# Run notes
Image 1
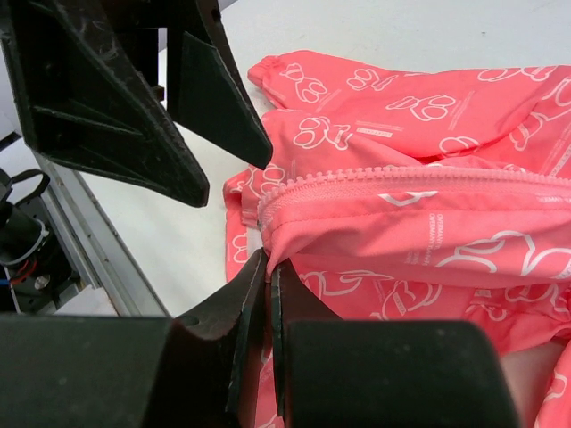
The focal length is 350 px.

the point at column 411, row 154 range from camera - 32.9 cm
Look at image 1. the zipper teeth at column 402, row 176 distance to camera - 12.3 cm
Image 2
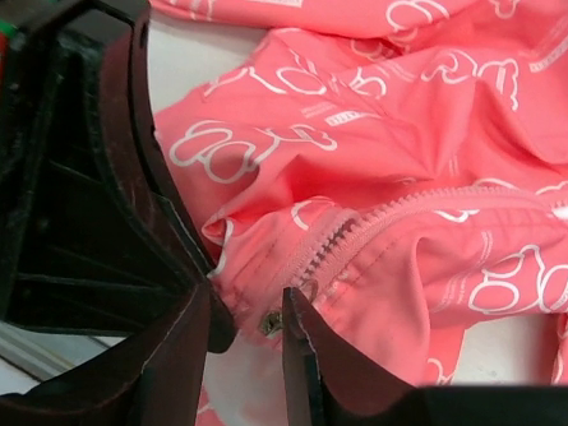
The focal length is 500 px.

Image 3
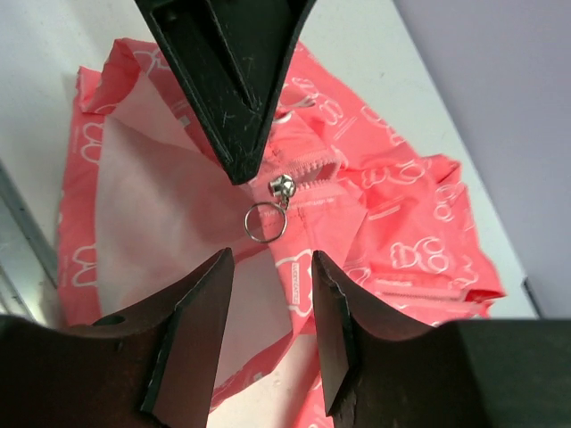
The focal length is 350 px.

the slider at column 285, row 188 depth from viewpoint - 16.6 cm
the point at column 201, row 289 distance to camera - 9.7 cm
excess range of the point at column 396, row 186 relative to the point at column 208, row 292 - 27.8 cm
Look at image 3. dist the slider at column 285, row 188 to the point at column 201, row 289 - 8.1 cm
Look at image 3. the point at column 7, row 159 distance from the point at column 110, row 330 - 24.6 cm
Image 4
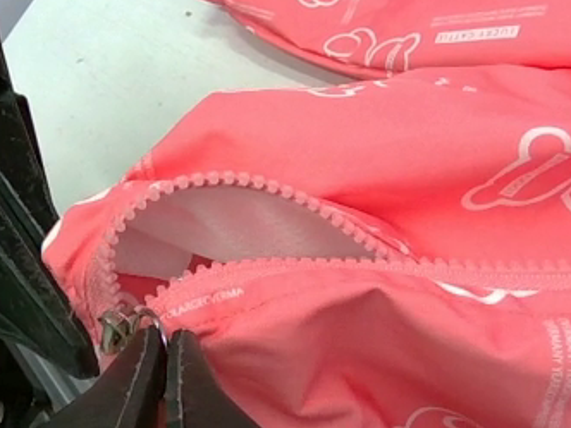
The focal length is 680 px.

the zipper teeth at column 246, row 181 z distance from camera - 16.4 cm
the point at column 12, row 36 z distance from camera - 67.4 cm
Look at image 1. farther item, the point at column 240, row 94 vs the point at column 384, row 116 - the point at column 384, row 116
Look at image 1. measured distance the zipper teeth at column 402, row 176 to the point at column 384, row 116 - 27.1 cm
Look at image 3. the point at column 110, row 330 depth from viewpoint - 6.2 cm
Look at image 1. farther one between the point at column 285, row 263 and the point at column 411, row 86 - the point at column 411, row 86
